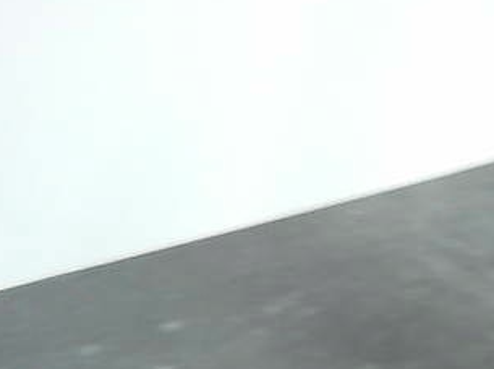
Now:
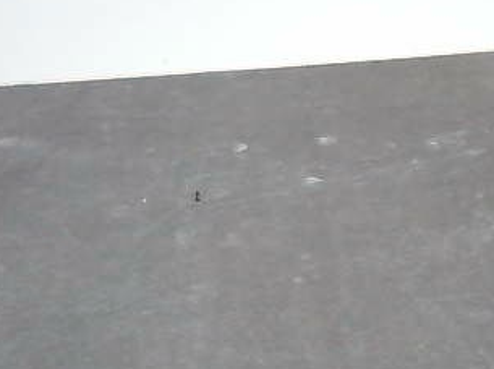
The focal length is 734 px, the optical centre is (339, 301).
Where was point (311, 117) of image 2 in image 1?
[156, 305]
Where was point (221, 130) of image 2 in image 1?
[68, 336]
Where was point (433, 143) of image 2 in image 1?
[272, 309]
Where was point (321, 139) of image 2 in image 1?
[167, 327]
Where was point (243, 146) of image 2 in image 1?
[92, 348]
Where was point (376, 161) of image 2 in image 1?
[222, 338]
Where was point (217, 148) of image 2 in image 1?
[67, 355]
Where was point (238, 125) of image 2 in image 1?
[85, 327]
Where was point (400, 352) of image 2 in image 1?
out of view
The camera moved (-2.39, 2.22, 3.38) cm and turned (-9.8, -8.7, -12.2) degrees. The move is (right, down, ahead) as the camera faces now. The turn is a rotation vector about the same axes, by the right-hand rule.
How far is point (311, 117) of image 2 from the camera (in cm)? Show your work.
Same point in image 1: (156, 305)
Lens distortion: small
With the camera's turn undone = (156, 305) rotated by (9.8, 8.7, 12.2) degrees = (285, 154)
Parallax in y = 154 − 117 = 37 px
Pixels from centre = 154 − 301 = -147 px
Depth = (focal length × move down − pixels from centre × move ahead) ÷ parallax = (734 × 2.22 − (-147) × 3.38) ÷ 37 = (1629.48 − (-496.86)) ÷ 37 = 2126.34 ÷ 37 = 57.5 cm
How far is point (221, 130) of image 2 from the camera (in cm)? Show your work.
Same point in image 1: (68, 336)
Lens distortion: small
With the camera's turn undone = (68, 336) rotated by (9.8, 8.7, 12.2) degrees = (198, 167)
Parallax in y = 167 − 130 = 37 px
Pixels from centre = 167 − 301 = -134 px
Depth = (focal length × move down − pixels from centre × move ahead) ÷ parallax = (734 × 2.22 − (-134) × 3.38) ÷ 37 = (1629.48 − (-452.92)) ÷ 37 = 2082.4 ÷ 37 = 56.3 cm
